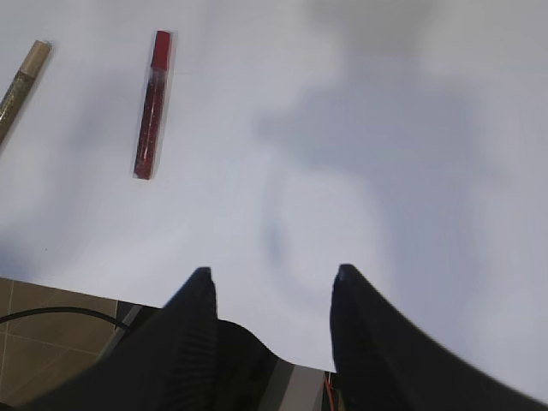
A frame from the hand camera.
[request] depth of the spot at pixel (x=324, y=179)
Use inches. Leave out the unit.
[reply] 13.9
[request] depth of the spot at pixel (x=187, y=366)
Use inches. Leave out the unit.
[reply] 3.4
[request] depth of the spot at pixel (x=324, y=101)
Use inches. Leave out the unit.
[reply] 13.9
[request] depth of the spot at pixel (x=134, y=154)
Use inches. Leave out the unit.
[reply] 15.0
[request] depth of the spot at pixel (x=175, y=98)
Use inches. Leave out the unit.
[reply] 14.8
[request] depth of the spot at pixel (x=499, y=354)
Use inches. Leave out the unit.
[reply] 12.9
